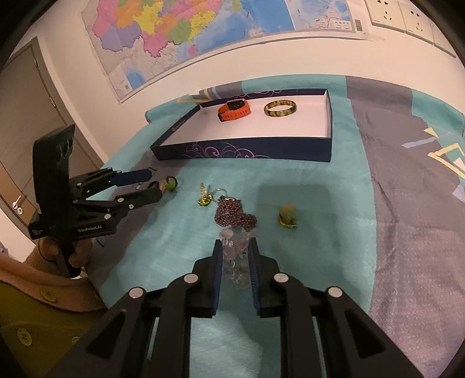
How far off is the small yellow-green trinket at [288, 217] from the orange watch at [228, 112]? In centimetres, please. 25.5cm
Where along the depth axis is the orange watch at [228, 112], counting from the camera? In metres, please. 0.312m
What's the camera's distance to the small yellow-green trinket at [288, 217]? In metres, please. 0.145m
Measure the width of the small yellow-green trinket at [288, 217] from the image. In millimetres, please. 16mm
